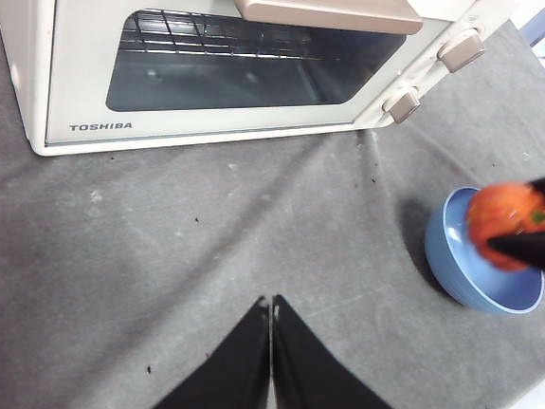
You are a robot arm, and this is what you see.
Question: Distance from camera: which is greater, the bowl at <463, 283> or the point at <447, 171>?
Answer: It would be the point at <447, 171>.

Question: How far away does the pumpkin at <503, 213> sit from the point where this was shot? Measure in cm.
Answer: Its depth is about 35 cm.

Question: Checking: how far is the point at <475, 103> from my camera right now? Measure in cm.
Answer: I'd say 68 cm.

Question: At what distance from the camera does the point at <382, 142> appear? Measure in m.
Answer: It's about 0.53 m away.

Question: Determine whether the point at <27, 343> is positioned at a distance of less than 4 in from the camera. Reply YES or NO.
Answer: NO

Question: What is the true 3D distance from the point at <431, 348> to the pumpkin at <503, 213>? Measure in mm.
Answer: Looks like 148 mm.

